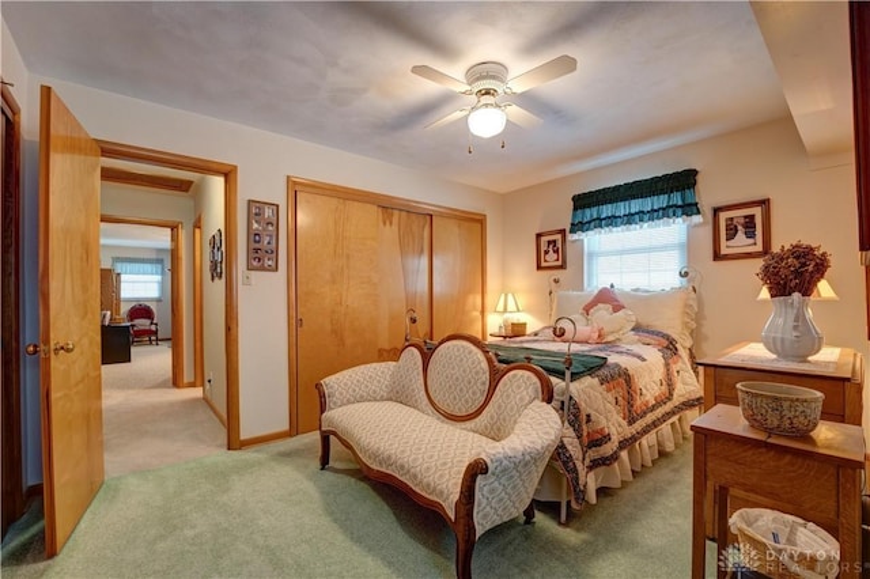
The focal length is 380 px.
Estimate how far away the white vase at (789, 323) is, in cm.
172.3
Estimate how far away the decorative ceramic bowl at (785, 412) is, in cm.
111.5
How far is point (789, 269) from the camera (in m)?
1.706
